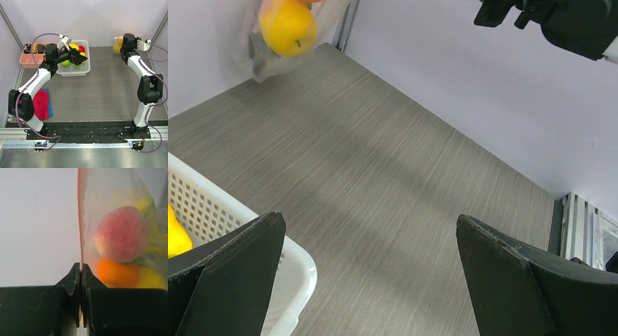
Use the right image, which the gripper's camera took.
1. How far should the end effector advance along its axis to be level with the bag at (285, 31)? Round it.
Approx. 0.38 m.
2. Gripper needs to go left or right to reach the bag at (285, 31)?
From what I can see, left.
